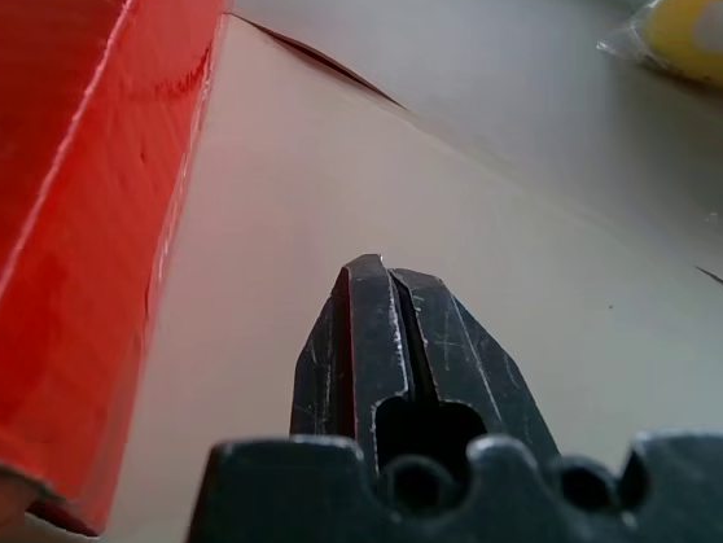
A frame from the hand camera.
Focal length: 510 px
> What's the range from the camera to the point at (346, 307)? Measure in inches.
~3.0 inches
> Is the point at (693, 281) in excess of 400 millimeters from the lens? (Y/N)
N
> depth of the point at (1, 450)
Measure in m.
~0.081 meters
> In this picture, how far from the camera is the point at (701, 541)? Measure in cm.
~4.9 centimeters
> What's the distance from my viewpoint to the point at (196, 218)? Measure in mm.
~155 millimeters
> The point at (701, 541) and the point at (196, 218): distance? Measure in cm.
~14.1 centimeters
